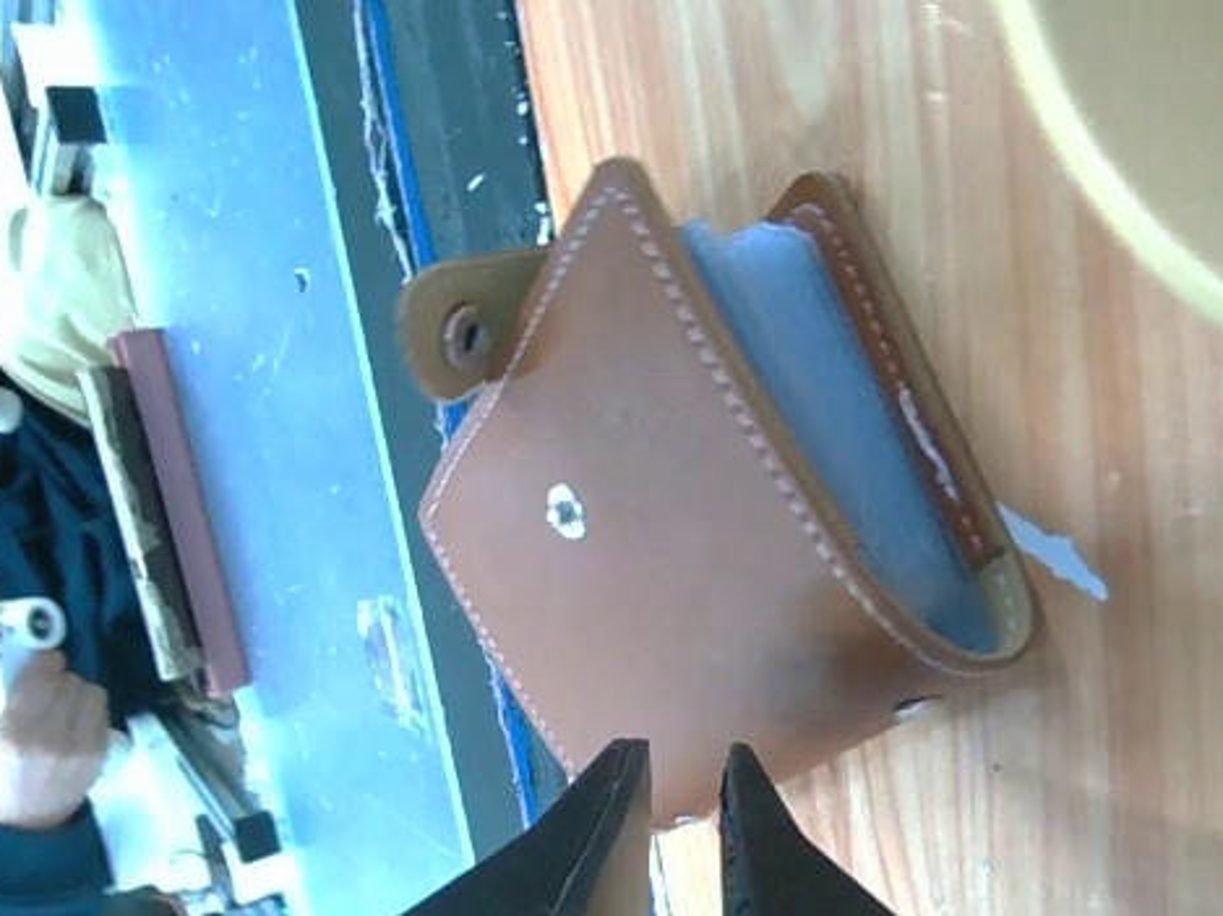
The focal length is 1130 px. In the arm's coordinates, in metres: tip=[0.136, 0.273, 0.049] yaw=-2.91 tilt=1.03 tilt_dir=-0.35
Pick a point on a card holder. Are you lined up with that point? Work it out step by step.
Card holder: pixel (689, 601)
Spot straight below the gripper: (879, 698)
Offset right in the image: about -0.012 m
Offset up in the image: about 0.017 m
Image right, in the arm's axes = (cos(yaw), sin(yaw)) = (cos(-2.91), sin(-2.91)) = (-0.973, -0.230)
Image up, in the arm's axes = (-sin(yaw), cos(yaw)) = (0.230, -0.973)
Move = offset right * image right + offset up * image up = -0.012 * (-0.973, -0.230) + 0.017 * (0.230, -0.973) = (0.016, -0.014) m
Goal = tip + move = (0.136, 0.273) + (0.016, -0.014) = (0.152, 0.259) m
Distance to move = sqrt(0.016^2 + (-0.014)^2) = 0.021 m
Lined up (within 0.02 m)? 0.021 >= 0.02, so no
